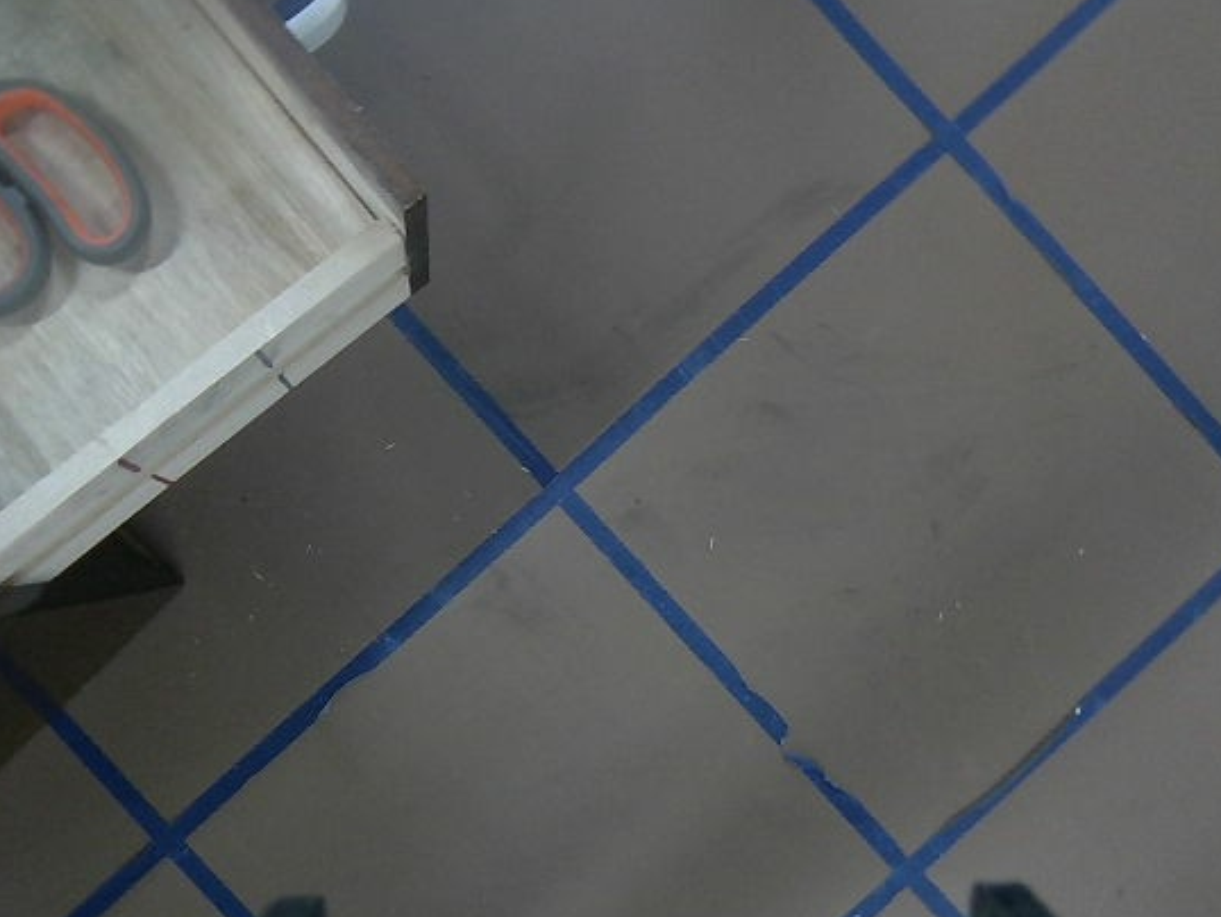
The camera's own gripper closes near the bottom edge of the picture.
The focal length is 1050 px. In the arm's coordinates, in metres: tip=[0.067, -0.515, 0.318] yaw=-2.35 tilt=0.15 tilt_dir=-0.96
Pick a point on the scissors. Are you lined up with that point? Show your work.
Scissors: pixel (5, 153)
Going straight down, the gripper lands at: (578, 686)
Gap right in the image ~ -0.192 m
Gap up in the image ~ 0.197 m
Image right, in the arm's axes = (cos(yaw), sin(yaw)) = (cos(-2.35), sin(-2.35)) = (-0.703, -0.711)
Image up, in the arm's axes = (-sin(yaw), cos(yaw)) = (0.711, -0.703)
Move = gap right * image right + gap up * image up = -0.192 * (-0.703, -0.711) + 0.197 * (0.711, -0.703) = (0.275, -0.002) m
New position = tip + move = (0.067, -0.515) + (0.275, -0.002) = (0.342, -0.517) m
Distance to move = sqrt(0.275**2 + (-0.002)**2) = 0.275 m
Lined up (within 0.02 m)? 0.275 >= 0.02, so no
